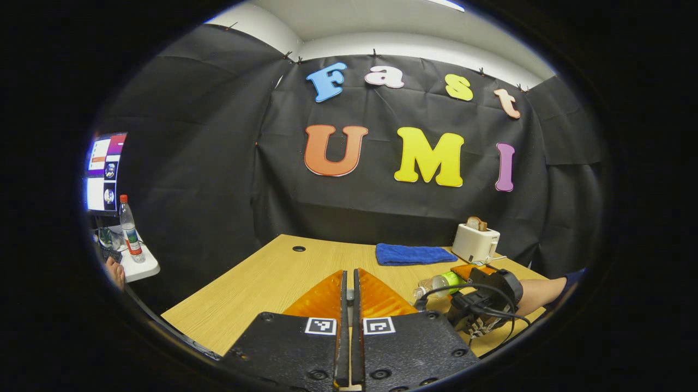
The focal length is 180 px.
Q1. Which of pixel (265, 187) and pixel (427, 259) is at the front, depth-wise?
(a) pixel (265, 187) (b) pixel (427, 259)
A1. (b) pixel (427, 259)

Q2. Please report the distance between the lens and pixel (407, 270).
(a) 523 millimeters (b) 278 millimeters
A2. (a) 523 millimeters

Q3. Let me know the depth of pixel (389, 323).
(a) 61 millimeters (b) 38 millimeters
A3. (a) 61 millimeters

